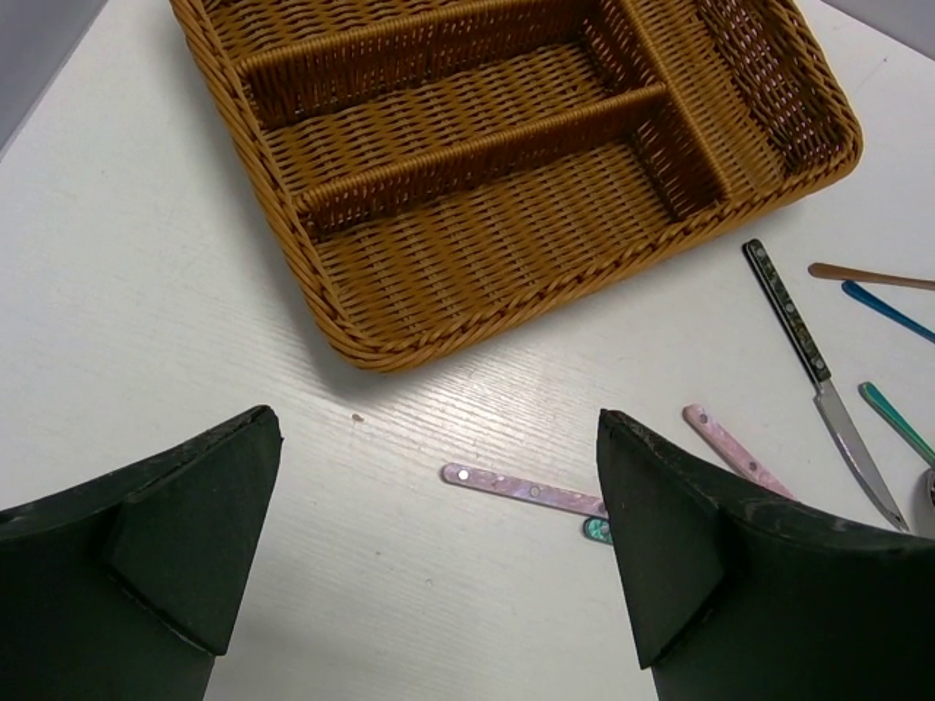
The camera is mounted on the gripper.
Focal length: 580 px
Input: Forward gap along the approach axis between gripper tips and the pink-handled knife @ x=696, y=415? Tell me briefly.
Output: It's 133 mm.
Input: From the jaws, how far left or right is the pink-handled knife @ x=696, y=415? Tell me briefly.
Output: 166 mm to the right, approximately.
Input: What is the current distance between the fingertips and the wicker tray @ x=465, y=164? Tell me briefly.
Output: Around 233 mm, I'd say.
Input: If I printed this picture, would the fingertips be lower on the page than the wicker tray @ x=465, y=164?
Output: Yes.
